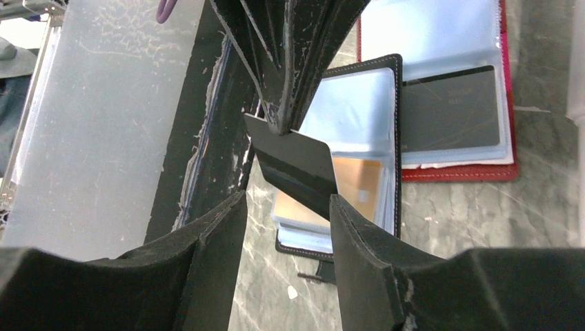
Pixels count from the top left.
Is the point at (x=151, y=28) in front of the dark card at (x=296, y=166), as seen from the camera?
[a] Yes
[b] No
[b]
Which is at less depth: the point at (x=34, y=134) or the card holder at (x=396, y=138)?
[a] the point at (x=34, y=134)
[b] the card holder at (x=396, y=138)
[b]
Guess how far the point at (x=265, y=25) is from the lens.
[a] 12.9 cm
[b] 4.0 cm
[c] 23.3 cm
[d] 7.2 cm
[a]
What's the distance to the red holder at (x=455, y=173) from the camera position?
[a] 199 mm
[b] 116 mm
[a]
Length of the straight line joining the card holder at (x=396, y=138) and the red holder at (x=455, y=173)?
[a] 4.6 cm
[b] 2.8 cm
[a]
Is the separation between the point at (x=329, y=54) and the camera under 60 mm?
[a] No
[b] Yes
[a]
